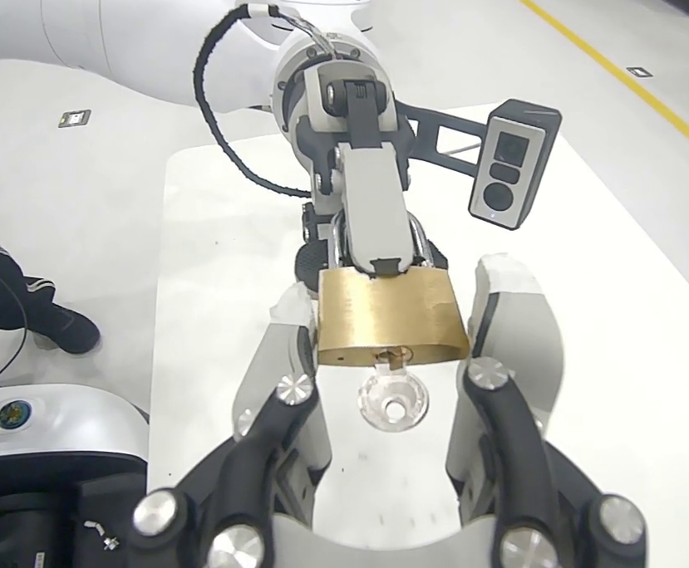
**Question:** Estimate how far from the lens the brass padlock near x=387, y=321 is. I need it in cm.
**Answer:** 12.3 cm

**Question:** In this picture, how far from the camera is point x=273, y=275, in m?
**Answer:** 0.463 m

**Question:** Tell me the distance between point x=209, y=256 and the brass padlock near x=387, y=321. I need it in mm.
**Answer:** 408 mm

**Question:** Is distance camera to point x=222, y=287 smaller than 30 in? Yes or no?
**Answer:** yes

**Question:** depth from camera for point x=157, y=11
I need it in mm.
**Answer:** 279 mm

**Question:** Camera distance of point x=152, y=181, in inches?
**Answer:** 68.7 in

